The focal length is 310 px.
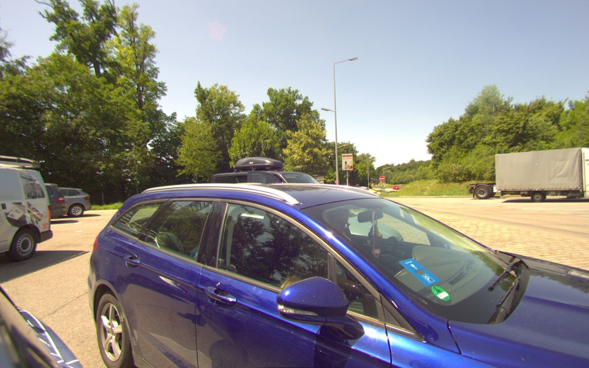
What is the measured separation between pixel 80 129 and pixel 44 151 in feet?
10.2

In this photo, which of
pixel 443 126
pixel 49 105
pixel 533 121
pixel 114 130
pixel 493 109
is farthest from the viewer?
pixel 443 126

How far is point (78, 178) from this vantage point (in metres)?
26.7

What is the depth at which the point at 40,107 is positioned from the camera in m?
25.0

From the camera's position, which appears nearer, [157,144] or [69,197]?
[69,197]

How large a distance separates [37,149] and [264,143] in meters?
21.1

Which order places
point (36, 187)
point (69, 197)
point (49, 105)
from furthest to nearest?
point (49, 105) > point (69, 197) > point (36, 187)

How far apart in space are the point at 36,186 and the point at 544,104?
56105 millimetres

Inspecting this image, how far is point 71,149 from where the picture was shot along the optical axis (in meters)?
24.7

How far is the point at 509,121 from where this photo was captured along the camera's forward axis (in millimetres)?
36302

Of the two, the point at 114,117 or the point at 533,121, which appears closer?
the point at 114,117

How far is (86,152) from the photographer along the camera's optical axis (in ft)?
88.6

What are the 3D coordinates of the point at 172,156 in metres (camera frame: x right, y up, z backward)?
(-14.23, 3.15, -36.99)

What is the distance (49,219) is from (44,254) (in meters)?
0.81

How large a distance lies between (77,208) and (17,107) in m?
12.2

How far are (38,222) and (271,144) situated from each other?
29010 millimetres

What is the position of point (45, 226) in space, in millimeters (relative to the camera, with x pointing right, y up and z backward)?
(-5578, -960, -6990)

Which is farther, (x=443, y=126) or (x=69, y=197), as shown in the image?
(x=443, y=126)

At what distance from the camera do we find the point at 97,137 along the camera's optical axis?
25.1 metres

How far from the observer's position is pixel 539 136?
114ft

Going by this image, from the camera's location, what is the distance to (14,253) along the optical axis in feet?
20.0

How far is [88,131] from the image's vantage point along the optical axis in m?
25.6

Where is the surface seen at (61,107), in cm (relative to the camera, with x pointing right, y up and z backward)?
(-2028, 653, -2713)
